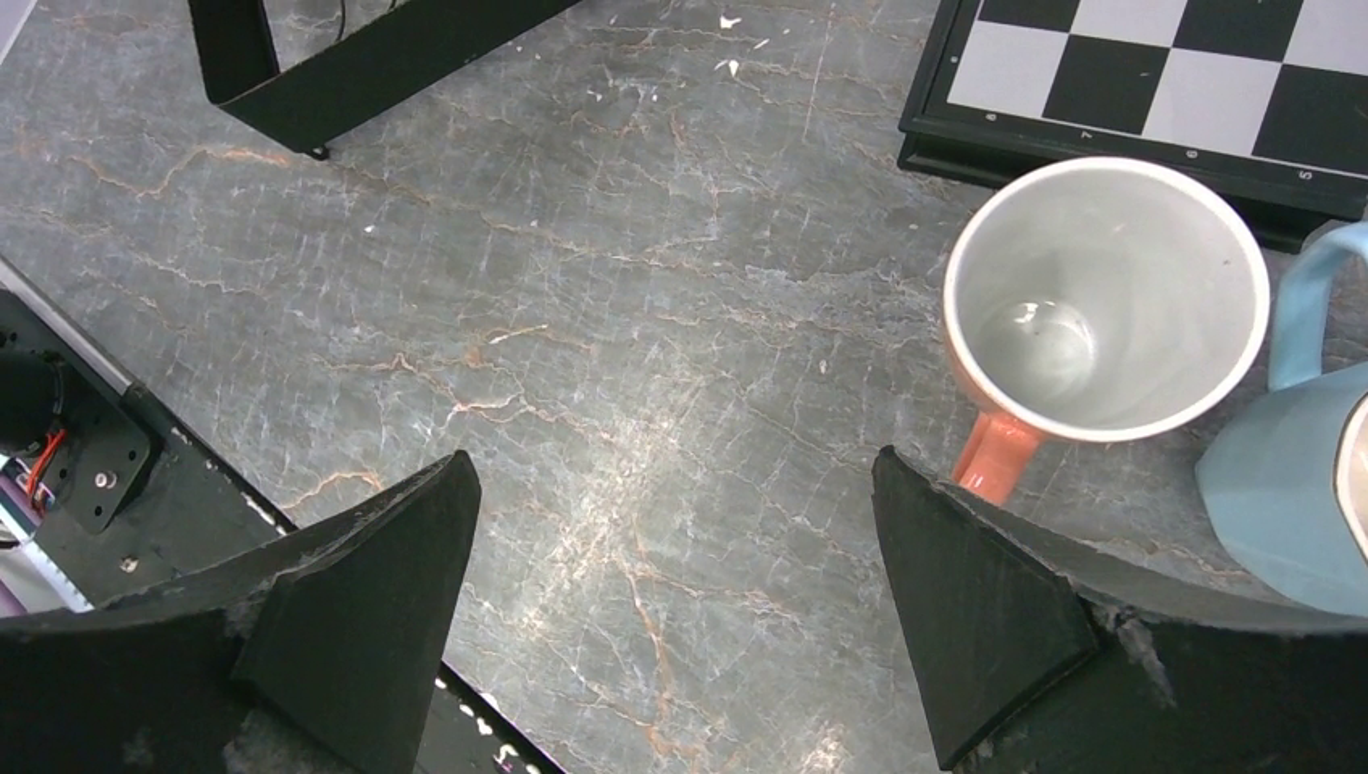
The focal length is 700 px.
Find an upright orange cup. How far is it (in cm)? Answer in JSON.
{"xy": [1105, 299], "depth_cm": 26.0}
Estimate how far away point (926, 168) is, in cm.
31.1
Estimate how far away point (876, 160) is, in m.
0.321
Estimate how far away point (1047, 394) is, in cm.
28.6
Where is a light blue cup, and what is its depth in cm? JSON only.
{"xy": [1291, 476], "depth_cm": 18.5}
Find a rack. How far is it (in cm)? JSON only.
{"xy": [323, 73], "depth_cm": 33.6}
